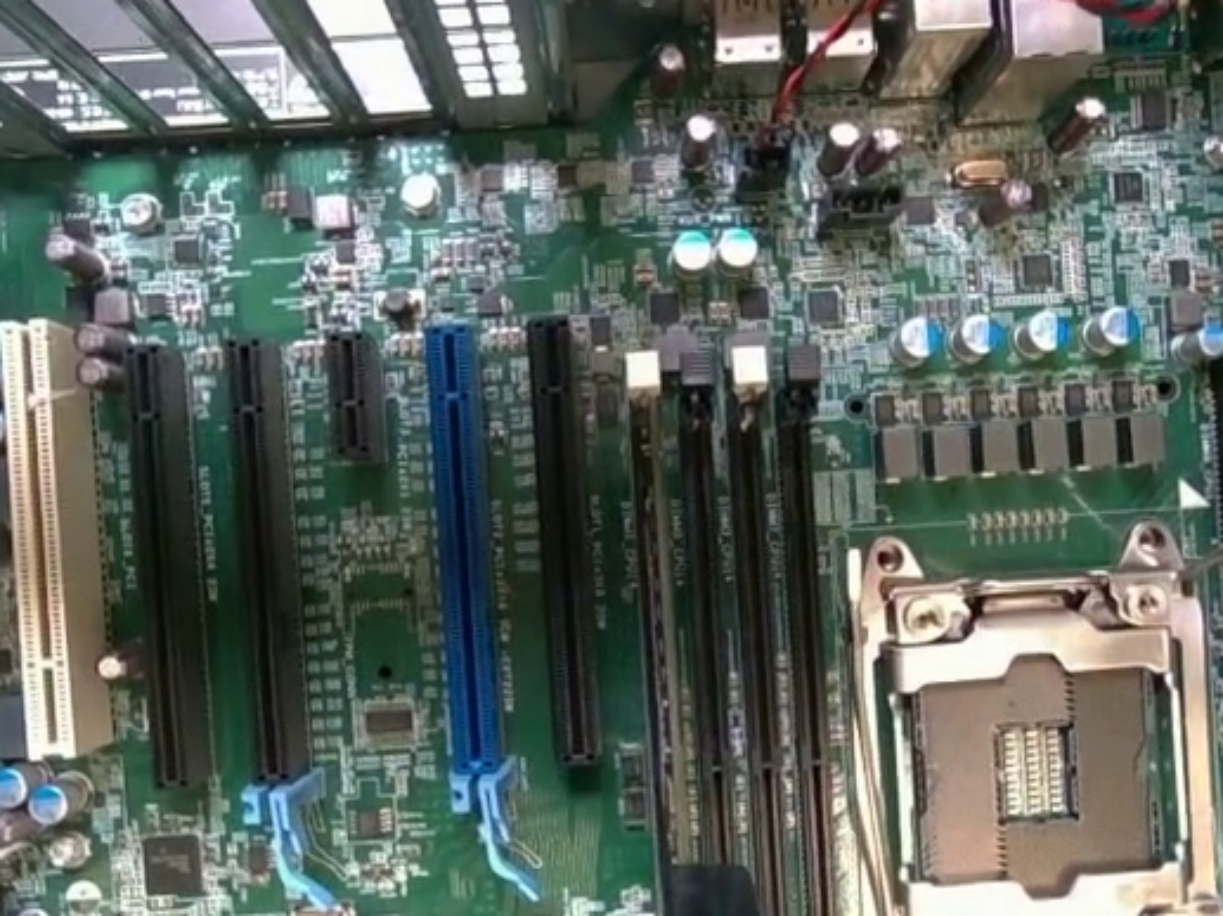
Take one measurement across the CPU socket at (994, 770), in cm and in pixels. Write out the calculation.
True size ≈ 7.6 cm
Edge pixels: (854, 776), (1211, 761)
Size in the image = sqrt((1211 - 854)^2 + (776 - 761)^2) = 357 px
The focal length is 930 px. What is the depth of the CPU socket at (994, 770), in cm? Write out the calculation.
Depth = focal length * true size / size in the image = 930 * 7.6 / 357 = 19.8 cm
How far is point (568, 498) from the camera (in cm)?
18.7
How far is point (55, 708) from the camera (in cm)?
17.9
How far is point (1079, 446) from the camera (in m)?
0.19
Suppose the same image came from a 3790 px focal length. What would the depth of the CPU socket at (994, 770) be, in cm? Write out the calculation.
Depth = focal length * true size / size in the image = 3790 * 7.6 / 357 = 80.7 cm
